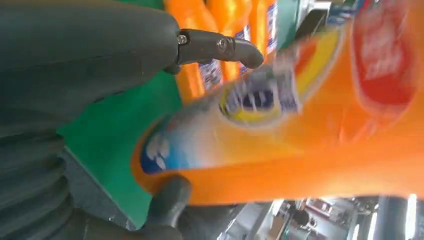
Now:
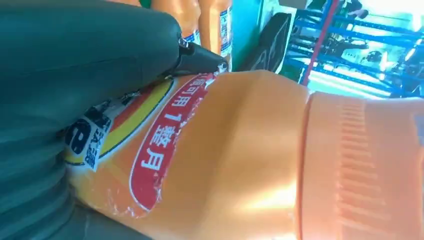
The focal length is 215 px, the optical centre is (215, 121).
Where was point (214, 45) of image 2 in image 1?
[261, 40]
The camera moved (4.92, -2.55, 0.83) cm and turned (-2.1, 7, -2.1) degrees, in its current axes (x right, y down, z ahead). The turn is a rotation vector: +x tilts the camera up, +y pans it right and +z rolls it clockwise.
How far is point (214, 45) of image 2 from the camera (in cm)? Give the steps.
Match in image 1: (261, 40)
Lens distortion: small
Without the rotation = (261, 40) rotated by (2.1, -7, 2.1) degrees = (238, 34)
Shift in x = 238 - 214 = 24 px
Pixels from centre = 238 - 215 = 23 px
Depth = (focal length * move right - pixels from centre * move ahead) / shift = (215 * 4.92 - 23 * 0.83) / 24 = (1057.8 - 19.09) / 24 = 1038.71 / 24 = 43.3 cm
